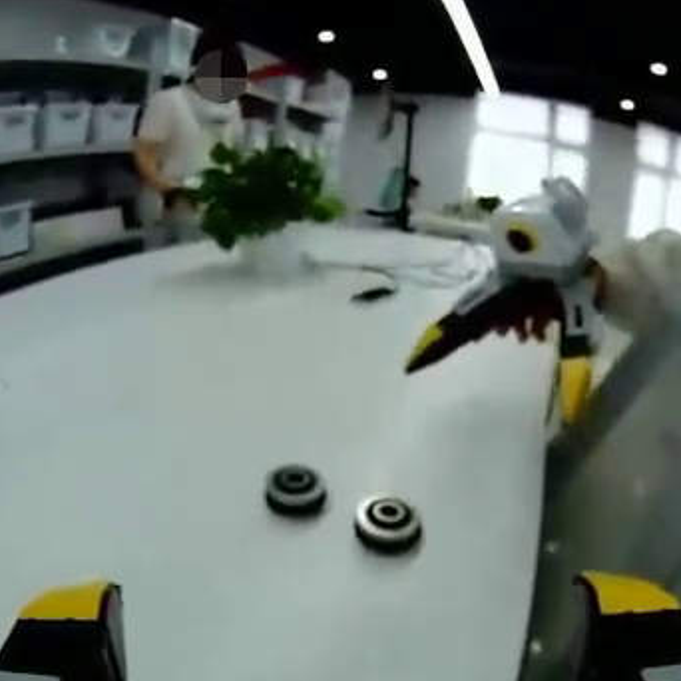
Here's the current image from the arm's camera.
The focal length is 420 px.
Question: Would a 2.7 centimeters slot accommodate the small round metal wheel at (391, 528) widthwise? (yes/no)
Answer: No

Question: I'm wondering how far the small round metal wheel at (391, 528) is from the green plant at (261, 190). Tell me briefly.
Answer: approx 75.8 centimeters

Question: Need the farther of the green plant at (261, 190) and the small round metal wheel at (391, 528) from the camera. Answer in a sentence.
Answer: The green plant is further.

